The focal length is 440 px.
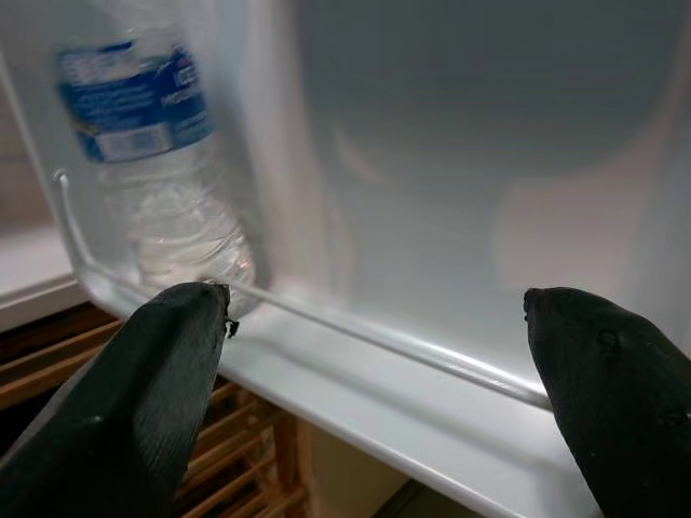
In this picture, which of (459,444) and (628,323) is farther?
(459,444)

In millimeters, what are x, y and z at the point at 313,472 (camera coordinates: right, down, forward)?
(-48, 305, 621)

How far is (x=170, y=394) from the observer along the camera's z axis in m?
0.069

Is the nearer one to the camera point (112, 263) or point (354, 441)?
point (354, 441)

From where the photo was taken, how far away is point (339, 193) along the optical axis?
21.6 cm

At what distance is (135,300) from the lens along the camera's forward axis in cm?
27.2

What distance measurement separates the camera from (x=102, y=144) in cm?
19.5

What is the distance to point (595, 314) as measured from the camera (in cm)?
7.7

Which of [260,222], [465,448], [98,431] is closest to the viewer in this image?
[98,431]

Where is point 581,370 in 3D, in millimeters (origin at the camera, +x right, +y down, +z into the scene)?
(41, 20, 77)

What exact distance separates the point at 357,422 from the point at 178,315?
0.132 metres

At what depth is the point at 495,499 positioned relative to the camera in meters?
0.154

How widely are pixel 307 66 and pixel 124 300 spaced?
184 mm

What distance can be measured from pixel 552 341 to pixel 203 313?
0.070 m

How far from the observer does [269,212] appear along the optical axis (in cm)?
25.1

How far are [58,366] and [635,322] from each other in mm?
387

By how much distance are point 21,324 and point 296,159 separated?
0.303m

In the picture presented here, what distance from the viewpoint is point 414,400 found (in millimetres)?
193

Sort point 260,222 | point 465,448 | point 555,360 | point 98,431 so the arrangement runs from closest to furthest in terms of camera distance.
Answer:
point 98,431, point 555,360, point 465,448, point 260,222

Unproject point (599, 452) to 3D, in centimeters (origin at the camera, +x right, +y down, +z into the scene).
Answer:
(4.1, 3.2, 7.2)

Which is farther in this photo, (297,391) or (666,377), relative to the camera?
(297,391)

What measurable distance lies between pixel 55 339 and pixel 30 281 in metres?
0.055

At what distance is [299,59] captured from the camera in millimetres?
195
